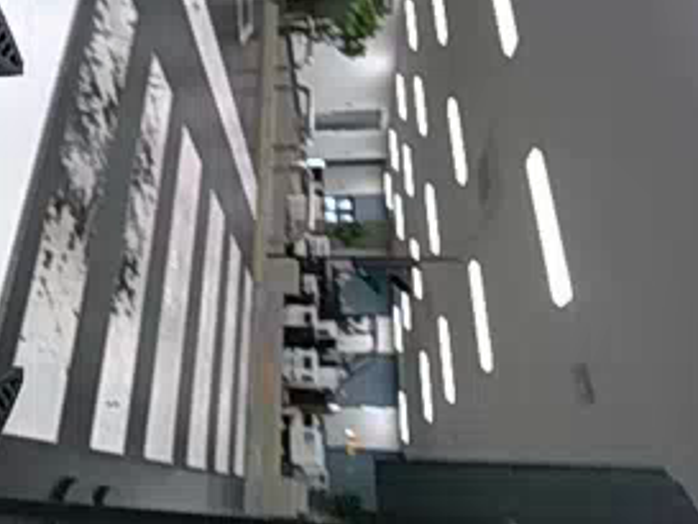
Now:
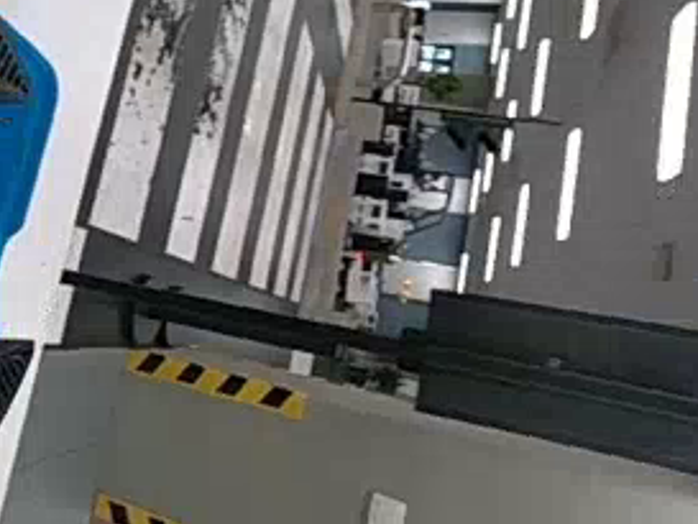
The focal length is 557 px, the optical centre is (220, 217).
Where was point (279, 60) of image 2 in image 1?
[192, 228]
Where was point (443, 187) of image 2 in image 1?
[367, 329]
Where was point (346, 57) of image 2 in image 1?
[256, 217]
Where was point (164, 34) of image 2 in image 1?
[74, 220]
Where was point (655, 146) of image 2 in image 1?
[544, 274]
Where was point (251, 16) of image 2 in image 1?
[160, 193]
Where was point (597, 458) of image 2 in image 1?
out of view
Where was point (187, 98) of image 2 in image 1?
[102, 279]
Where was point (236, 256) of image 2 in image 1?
[169, 437]
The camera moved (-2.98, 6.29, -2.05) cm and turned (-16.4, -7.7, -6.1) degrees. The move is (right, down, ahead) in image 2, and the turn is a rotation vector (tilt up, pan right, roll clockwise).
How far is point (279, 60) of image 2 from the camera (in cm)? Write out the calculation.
In image 1: (192, 228)
Lens distortion: small
Without the rotation = (192, 228) rotated by (16.4, 7.7, 6.1) degrees = (275, 66)
Shift in y = 66 - 60 = 6 px, too small to triangulate
Estimated depth ≈ 397.0 cm
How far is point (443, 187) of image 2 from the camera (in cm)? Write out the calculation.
In image 1: (367, 329)
Lens distortion: small
Without the rotation = (367, 329) rotated by (16.4, 7.7, 6.1) degrees = (442, 189)
Shift in y = 189 - 187 = 2 px, too small to triangulate
Estimated depth ≈ 1035.2 cm
